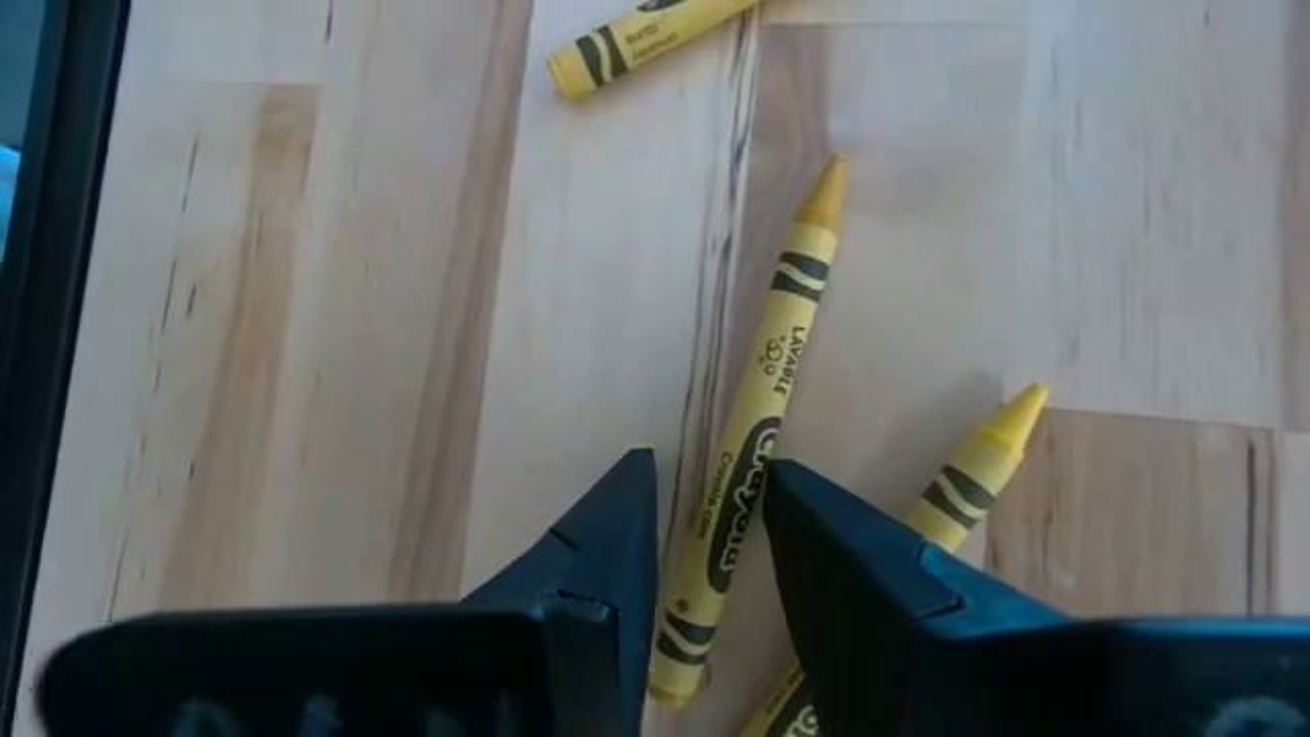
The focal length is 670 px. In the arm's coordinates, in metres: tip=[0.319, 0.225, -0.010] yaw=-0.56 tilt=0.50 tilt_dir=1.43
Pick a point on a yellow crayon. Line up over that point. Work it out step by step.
Yellow crayon: at (762, 389)
Where the gripper would land: (729, 483)
Gap right in the picture ≈ 0.006 m
Gap up in the picture ≈ 0.015 m
Picture right, in the arm's axes = (cos(yaw), sin(yaw)) = (cos(-0.56), sin(-0.56)) = (0.847, -0.531)
Picture up, in the arm's axes = (-sin(yaw), cos(yaw)) = (0.531, 0.847)
Move = gap right × picture right + gap up × picture up = 0.006 × (0.847, -0.531) + 0.015 × (0.531, 0.847) = (0.013, 0.010) m
Target = tip + move = (0.319, 0.225) + (0.013, 0.010) = (0.332, 0.235) m
Distance to move = √(0.013² + 0.010²) = 0.016 m
Lined up before the move (within 0.02 m)? 0.016 < 0.02, so yes
